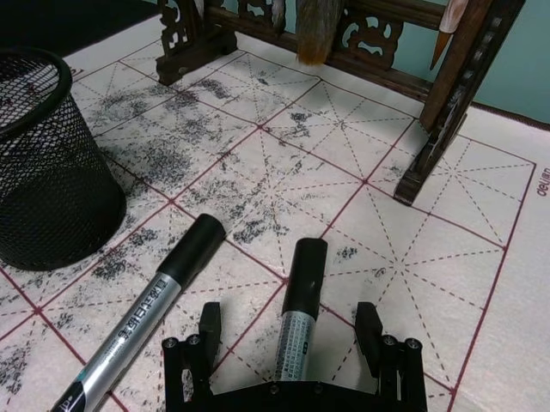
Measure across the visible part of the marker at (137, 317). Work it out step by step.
Real span ≈ 1.6 cm
Edge pixels: (128, 310), (153, 330)
Apparent span = sqrt((153 - 128)^2 + (330 - 310)^2) = 32 px
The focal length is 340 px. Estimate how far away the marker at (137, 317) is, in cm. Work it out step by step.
Distance = focal length * real span / apparent span = 340 * 1.6 / 32 = 17.0 cm
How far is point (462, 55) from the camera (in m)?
0.19
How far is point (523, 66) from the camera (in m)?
0.28
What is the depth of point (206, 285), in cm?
19.9
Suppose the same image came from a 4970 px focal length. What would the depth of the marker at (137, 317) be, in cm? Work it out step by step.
Distance = focal length * real span / apparent span = 4970 * 1.6 / 32 = 248.5 cm
